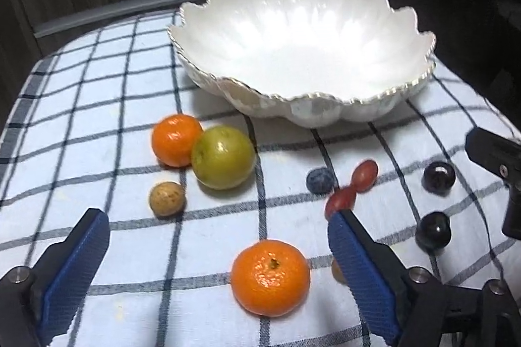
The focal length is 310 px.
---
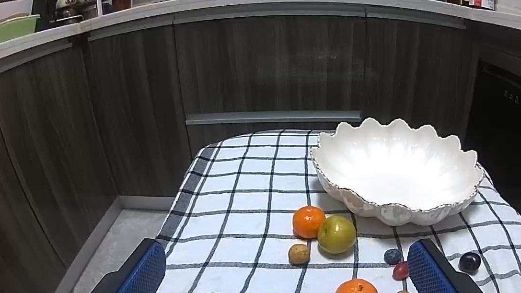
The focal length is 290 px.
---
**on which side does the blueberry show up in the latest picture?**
right

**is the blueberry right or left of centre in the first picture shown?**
right

